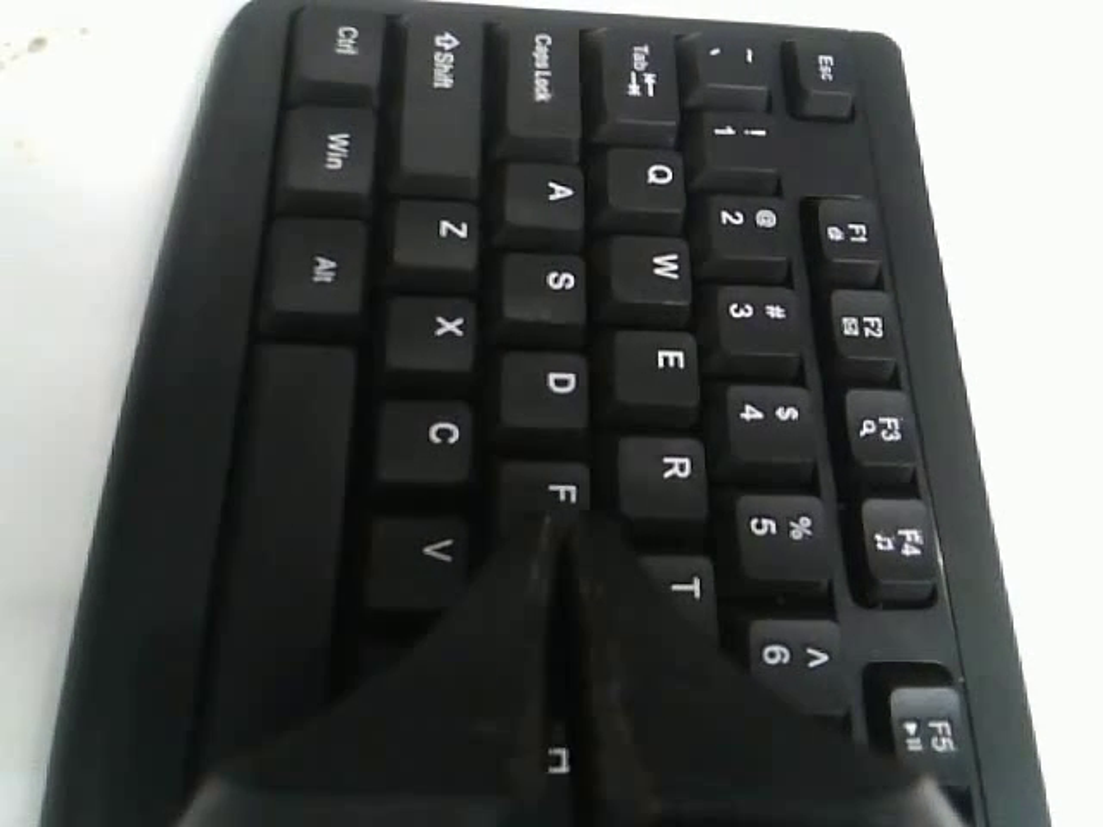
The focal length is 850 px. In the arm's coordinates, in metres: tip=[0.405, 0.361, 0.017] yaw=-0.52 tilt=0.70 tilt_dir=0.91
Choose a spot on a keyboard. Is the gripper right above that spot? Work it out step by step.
Keyboard: pixel (500, 266)
Spot straight below the gripper: (552, 619)
Error right in the image ≈ -0.010 m
Error up in the image ≈ 0.059 m
Image right, in the arm's axes = (cos(yaw), sin(yaw)) = (cos(-0.52), sin(-0.52)) = (0.868, -0.497)
Image up, in the arm's axes = (-sin(yaw), cos(yaw)) = (0.497, 0.868)
Move = error right × image right + error up × image up = -0.010 × (0.868, -0.497) + 0.059 × (0.497, 0.868) = (0.021, 0.056) m
Goal = tip + move = (0.405, 0.361) + (0.021, 0.056) = (0.426, 0.417) m
Distance to move = √(0.021² + 0.056²) = 0.060 m
Lined up (within 0.02 m)? 0.060 ≥ 0.02, so no
